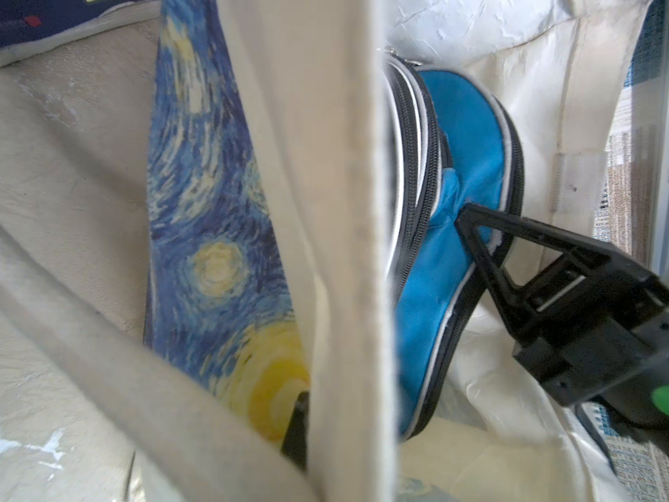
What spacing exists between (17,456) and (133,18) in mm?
304

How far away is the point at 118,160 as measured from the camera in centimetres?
20.7

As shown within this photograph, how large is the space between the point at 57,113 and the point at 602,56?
38.4cm

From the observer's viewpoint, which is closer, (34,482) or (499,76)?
(34,482)

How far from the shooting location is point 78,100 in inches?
7.53

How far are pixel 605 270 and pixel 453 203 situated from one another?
83mm

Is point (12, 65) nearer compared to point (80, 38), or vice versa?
point (12, 65)

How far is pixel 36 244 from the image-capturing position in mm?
167

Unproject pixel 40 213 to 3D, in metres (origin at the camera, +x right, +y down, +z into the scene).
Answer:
(-0.192, -0.023, 0.170)

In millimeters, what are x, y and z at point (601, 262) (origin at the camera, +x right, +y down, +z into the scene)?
(144, 6, 161)

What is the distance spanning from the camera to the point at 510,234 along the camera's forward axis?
189 millimetres

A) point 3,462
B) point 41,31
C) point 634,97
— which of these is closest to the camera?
point 3,462

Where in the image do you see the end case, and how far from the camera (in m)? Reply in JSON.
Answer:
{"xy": [472, 143], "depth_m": 0.196}

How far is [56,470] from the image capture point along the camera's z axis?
0.164m

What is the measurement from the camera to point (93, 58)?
201 mm

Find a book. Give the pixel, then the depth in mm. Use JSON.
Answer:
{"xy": [16, 25], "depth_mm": 163}

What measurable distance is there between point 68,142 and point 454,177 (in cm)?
26.8

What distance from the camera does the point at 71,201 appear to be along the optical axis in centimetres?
18.2

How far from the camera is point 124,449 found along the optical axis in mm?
191
